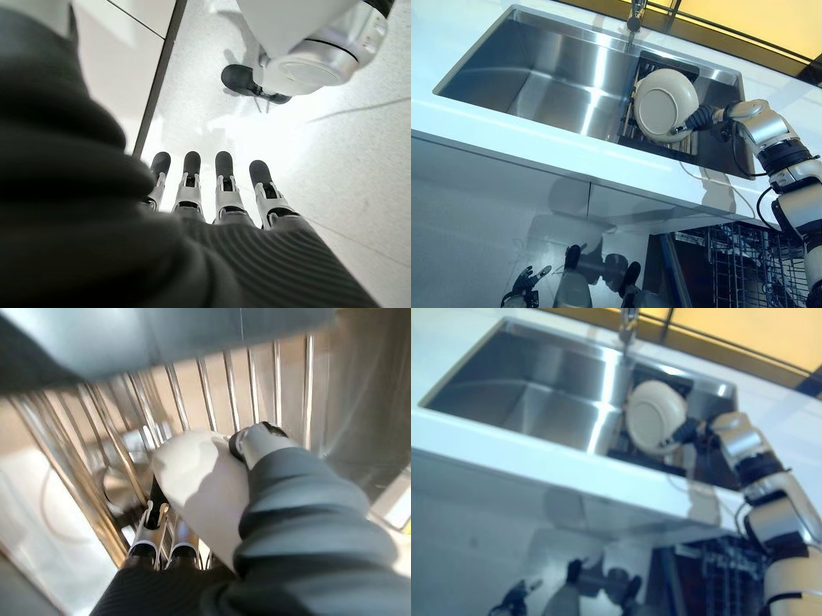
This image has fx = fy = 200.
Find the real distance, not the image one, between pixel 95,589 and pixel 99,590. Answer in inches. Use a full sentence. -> The direct distance between pixel 95,589 and pixel 99,590 works out to 0.2 inches.
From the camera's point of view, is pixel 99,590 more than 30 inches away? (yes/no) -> No
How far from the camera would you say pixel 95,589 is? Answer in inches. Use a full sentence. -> Looking through the camera, pixel 95,589 is about 11.3 inches away.
